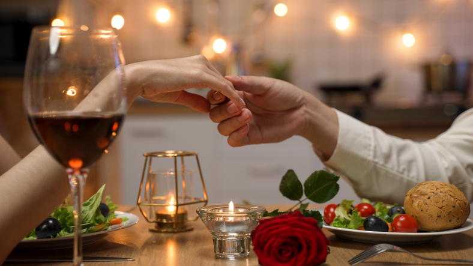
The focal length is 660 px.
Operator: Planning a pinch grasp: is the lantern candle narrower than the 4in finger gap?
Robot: yes
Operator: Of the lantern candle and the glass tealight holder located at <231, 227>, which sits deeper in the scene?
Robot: lantern candle
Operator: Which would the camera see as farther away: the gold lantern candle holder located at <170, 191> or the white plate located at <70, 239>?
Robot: gold lantern candle holder
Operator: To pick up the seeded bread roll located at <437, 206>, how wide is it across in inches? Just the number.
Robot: 3.2
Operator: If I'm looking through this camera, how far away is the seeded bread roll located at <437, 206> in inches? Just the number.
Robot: 32.0
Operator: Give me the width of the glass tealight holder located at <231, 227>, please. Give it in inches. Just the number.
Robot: 2.6
